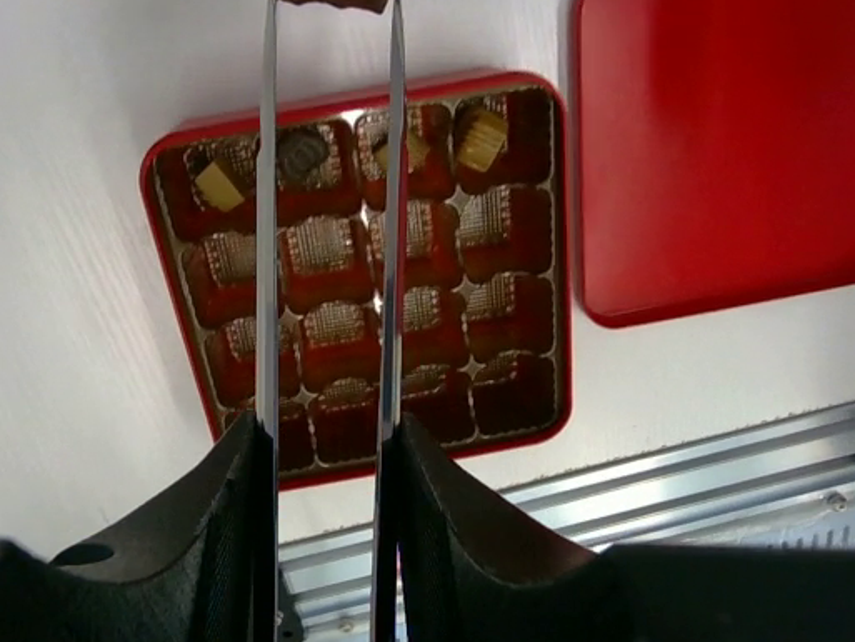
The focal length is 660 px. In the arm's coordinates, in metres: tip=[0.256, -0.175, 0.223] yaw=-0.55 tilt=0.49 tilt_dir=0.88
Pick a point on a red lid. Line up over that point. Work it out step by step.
Red lid: at (727, 54)
Going straight down, the gripper lands at: (300, 247)
Offset right in the image: about 0.214 m
Offset up in the image: about 0.089 m
Image right, in the arm's axes = (cos(yaw), sin(yaw)) = (cos(-0.55), sin(-0.55)) = (0.853, -0.523)
Image up, in the arm's axes = (-sin(yaw), cos(yaw)) = (0.523, 0.853)
Move = offset right * image right + offset up * image up = 0.214 * (0.853, -0.523) + 0.089 * (0.523, 0.853) = (0.229, -0.036) m
Target = tip + move = (0.256, -0.175) + (0.229, -0.036) = (0.485, -0.211) m
Distance to move = sqrt(0.229^2 + (-0.036)^2) = 0.232 m
Lined up to begin with (within 0.02 m)? 0.232 >= 0.02, so no
